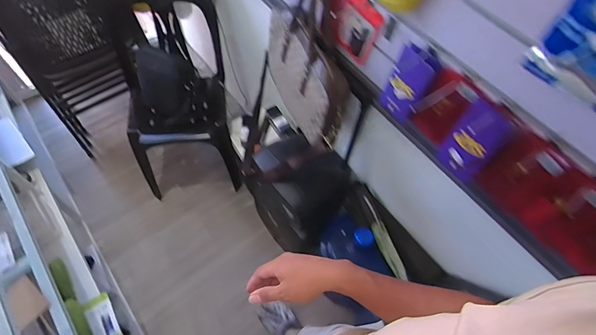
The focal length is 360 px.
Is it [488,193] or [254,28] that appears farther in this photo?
[254,28]

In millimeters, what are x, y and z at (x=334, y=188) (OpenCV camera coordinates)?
(123, 72, 1197)

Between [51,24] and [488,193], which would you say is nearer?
[488,193]

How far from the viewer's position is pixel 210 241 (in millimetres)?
1623

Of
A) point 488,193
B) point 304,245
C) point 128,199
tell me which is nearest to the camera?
point 488,193

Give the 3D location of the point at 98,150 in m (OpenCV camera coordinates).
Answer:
(-0.973, -0.081, 1.732)

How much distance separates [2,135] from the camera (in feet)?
4.340

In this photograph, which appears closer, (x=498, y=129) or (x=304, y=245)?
(x=498, y=129)

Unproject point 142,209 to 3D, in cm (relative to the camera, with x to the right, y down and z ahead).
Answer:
(-71.8, 19.2, 163.4)

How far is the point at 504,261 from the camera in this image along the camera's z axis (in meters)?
0.796

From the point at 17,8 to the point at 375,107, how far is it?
1376 mm

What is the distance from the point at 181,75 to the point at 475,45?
997 millimetres

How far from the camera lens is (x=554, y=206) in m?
0.587

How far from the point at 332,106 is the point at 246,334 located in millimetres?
963

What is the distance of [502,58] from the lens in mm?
559

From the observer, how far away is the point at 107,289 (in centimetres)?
132.0

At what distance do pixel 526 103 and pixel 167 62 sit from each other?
3.555 ft

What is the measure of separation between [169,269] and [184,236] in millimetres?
230

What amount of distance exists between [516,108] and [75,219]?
5.268ft

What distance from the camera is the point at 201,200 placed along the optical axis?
163.5 cm

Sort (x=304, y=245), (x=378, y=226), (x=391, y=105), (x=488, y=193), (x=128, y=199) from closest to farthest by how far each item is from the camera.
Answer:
1. (x=488, y=193)
2. (x=391, y=105)
3. (x=378, y=226)
4. (x=304, y=245)
5. (x=128, y=199)

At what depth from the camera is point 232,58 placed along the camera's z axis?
5.094 ft

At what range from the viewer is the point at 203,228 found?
1628mm
